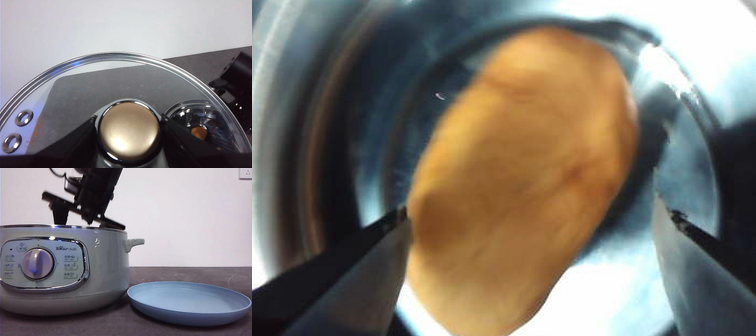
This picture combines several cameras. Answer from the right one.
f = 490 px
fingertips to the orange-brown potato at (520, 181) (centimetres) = 1.8
